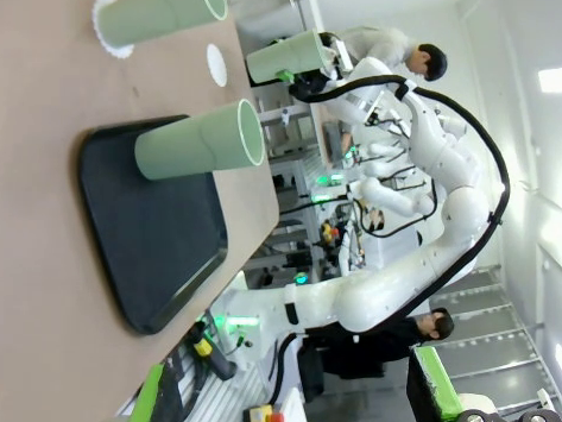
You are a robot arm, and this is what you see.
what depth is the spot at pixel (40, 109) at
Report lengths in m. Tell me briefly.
Around 0.40 metres.
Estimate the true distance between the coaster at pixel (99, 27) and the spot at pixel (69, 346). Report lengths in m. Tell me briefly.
It comes to 0.40 metres.
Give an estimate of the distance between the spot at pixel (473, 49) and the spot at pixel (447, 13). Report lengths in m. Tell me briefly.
roughly 0.52 metres
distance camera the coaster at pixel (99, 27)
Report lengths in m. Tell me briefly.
0.51 metres, roughly.
